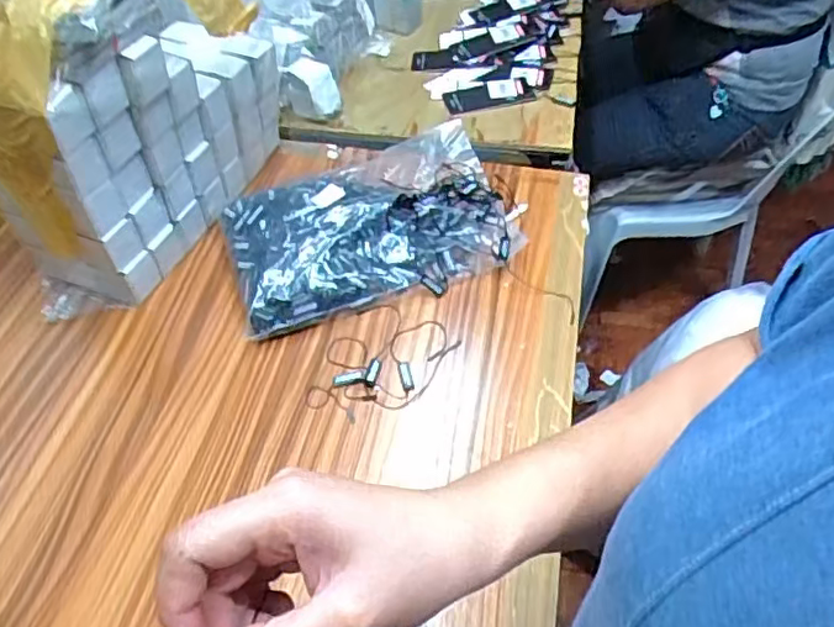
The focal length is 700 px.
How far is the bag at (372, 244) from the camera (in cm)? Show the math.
Opposite edges: (241, 289), (501, 197)
Actual size ≈ 27.7 cm
Apparent size = sqrt((501 - 241)^2 + (289 - 197)^2) = 276 px
Distance = focal length * actual size / apparent size = 700 * 27.7 / 276 = 70.3 cm
